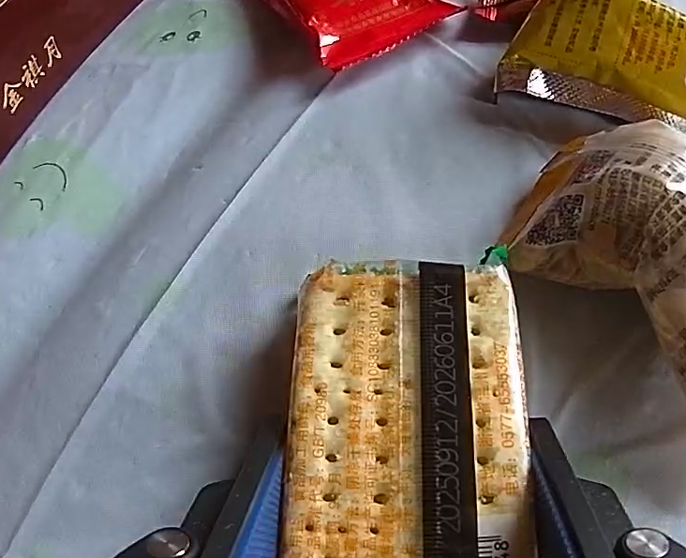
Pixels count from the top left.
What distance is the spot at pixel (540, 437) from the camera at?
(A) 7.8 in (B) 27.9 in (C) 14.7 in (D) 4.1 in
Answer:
D
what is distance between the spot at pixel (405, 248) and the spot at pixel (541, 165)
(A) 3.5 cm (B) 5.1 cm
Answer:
B
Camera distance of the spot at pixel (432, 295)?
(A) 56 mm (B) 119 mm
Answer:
B
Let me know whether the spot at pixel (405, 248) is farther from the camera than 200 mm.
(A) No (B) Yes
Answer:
A
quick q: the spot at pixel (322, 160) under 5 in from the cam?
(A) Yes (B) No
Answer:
B
